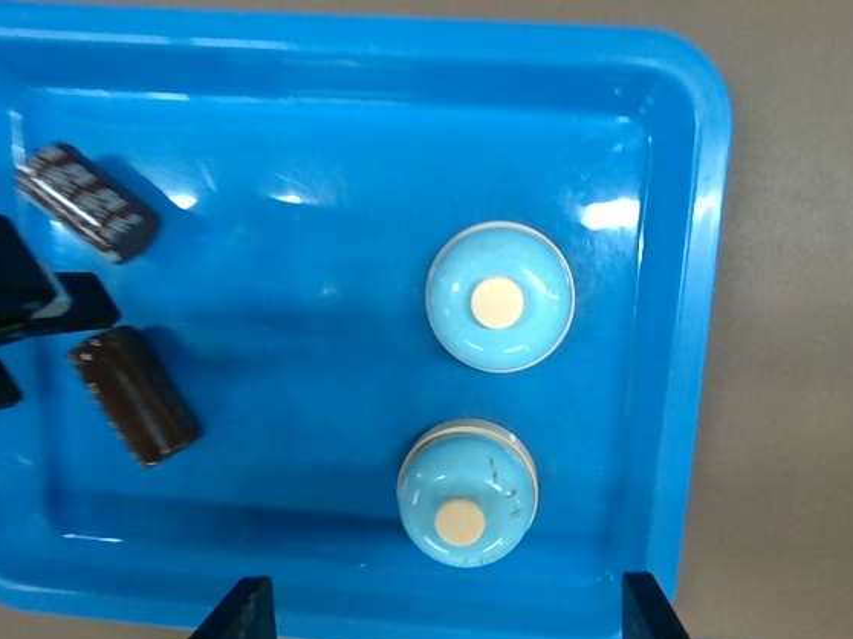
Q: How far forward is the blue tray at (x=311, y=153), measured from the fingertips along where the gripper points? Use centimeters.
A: roughly 11.5 cm
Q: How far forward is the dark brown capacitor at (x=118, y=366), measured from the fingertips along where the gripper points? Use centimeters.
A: roughly 10.6 cm
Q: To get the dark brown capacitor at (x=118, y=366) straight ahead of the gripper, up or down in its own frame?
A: up
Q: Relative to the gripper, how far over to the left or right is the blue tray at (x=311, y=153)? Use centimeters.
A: left by 6.6 cm
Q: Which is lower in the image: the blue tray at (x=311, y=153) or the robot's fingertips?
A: the robot's fingertips
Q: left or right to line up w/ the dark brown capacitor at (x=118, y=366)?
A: left
